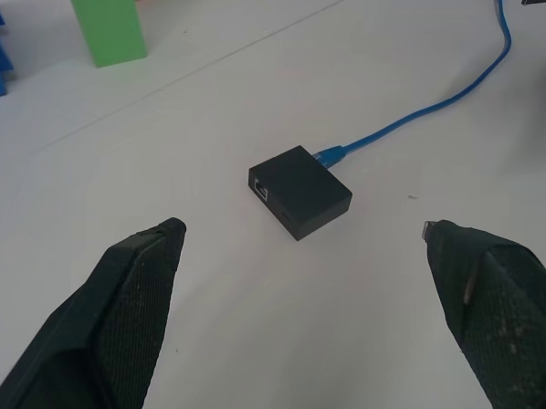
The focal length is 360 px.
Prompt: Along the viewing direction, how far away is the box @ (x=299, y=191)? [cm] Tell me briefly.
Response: 21.7 centimeters, roughly.

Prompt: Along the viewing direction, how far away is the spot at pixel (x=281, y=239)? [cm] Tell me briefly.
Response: 22.2 centimeters, roughly.

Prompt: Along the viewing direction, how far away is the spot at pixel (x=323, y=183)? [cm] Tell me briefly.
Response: 22.2 centimeters, roughly.

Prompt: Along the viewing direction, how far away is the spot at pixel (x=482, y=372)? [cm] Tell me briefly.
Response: 7.4 centimeters, roughly.

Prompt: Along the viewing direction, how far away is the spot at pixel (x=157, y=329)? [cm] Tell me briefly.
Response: 8.2 centimeters, roughly.

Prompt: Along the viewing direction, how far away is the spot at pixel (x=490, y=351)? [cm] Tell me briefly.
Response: 7.1 centimeters, roughly.

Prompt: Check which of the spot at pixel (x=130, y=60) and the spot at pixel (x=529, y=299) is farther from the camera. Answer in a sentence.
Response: The spot at pixel (x=130, y=60) is deeper.

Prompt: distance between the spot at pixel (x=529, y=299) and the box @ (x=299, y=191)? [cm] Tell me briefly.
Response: roughly 16.0 centimeters

